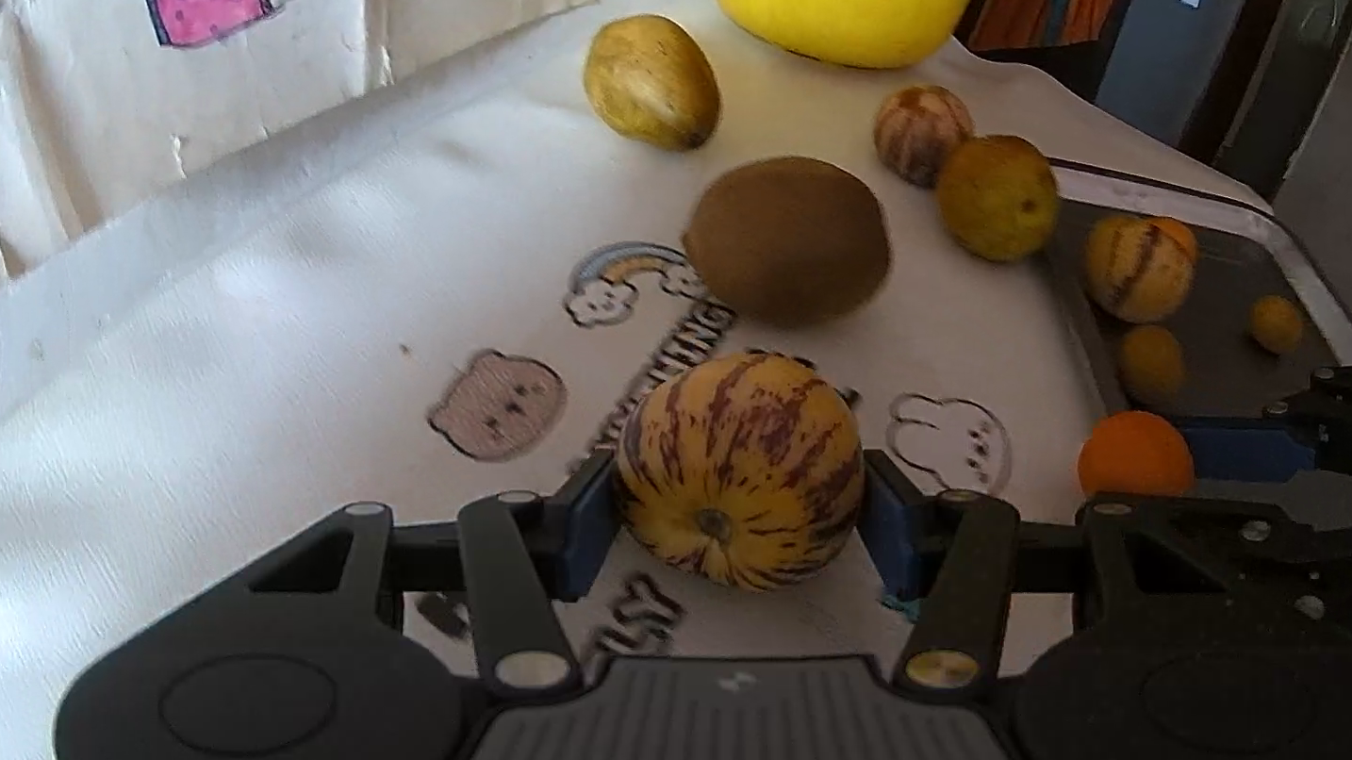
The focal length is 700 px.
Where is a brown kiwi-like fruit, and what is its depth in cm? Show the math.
Position in the image: (788, 239)
Edge pixels: (697, 273), (883, 211)
Size in the image = √((883 − 697)² + (273 − 211)²) = 196 px
Actual size ≈ 6.1 cm
Depth = focal length × actual size / size in the image = 700 × 6.1 / 196 = 21.8 cm
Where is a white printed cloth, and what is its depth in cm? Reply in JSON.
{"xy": [260, 399], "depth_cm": 15.9}
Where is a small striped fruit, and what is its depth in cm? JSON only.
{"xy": [922, 135], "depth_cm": 30.4}
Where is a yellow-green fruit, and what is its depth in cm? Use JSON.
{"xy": [651, 83], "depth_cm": 27.5}
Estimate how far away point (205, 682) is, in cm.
4.5
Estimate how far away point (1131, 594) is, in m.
0.066
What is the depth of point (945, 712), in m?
0.052
